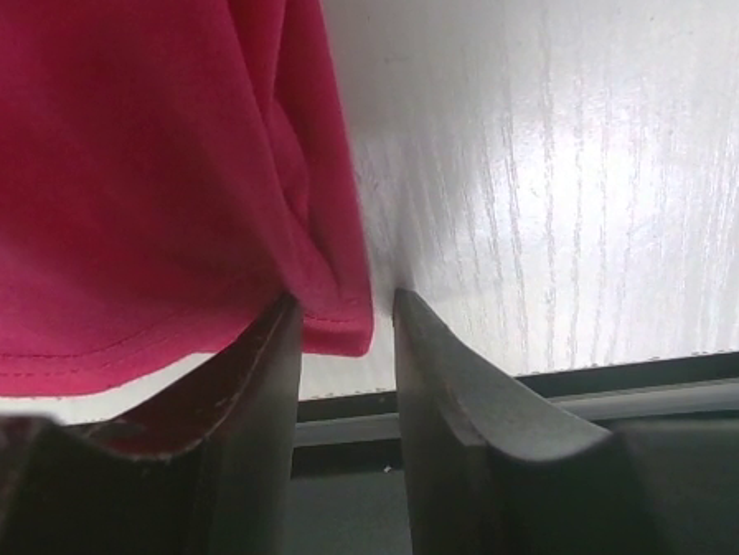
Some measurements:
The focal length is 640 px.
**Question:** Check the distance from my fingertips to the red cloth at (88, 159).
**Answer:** 63 mm

